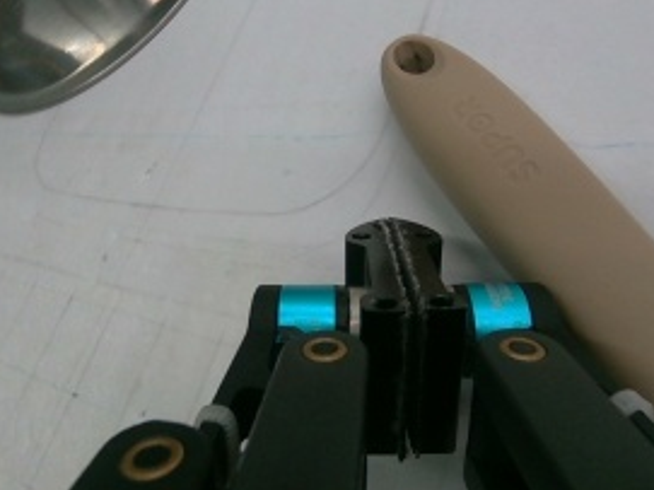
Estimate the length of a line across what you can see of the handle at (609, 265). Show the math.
Actual size: about 1.6 cm
Edge pixels: (566, 307), (646, 230)
Size in the image = sqrt((646 - 566)^2 + (307 - 230)^2) = 111 px
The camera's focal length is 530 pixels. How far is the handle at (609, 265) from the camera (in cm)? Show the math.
Distance = focal length * actual size / size in the image = 530 * 1.6 / 111 = 7.6 cm
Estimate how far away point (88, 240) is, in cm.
16.3
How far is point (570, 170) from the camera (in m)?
0.081
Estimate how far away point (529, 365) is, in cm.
6.3
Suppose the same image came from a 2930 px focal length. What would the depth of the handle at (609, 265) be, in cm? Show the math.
Distance = focal length * actual size / size in the image = 2930 * 1.6 / 111 = 42.2 cm
